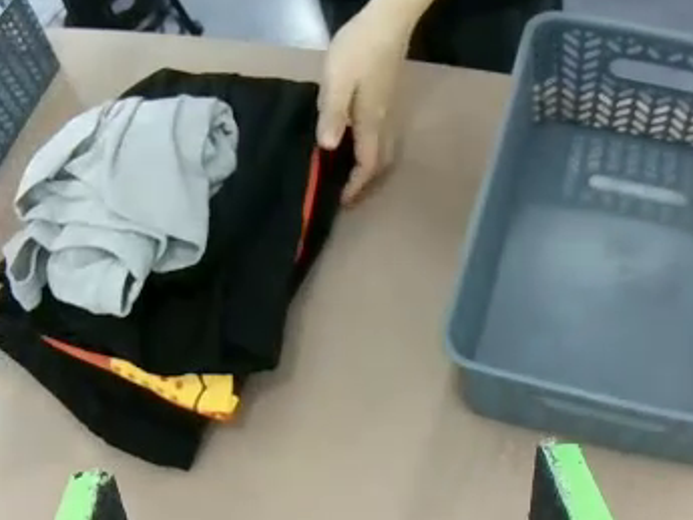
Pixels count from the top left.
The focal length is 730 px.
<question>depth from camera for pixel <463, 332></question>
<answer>47.8 centimetres.</answer>
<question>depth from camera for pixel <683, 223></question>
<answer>57.1 centimetres.</answer>
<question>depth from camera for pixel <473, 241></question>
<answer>46.4 centimetres.</answer>
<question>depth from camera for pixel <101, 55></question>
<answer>80.7 centimetres.</answer>
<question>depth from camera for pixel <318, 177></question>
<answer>58.7 centimetres.</answer>
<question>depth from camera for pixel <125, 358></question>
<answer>49.8 centimetres.</answer>
